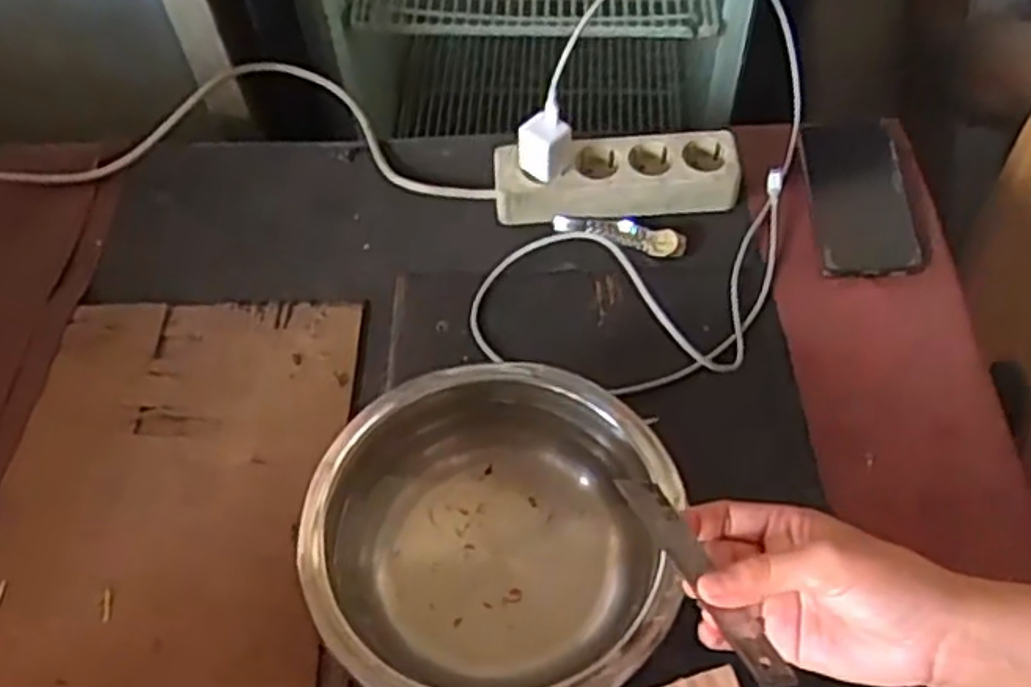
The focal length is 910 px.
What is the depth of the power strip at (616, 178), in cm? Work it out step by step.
Edges: (493, 187), (742, 172)
Physical size ≈ 20.8 cm
Apparent size = √((742 - 493)² + (187 - 172)²) = 249 px
Distance = focal length × physical size / apparent size = 910 × 20.8 / 249 = 76.0 cm
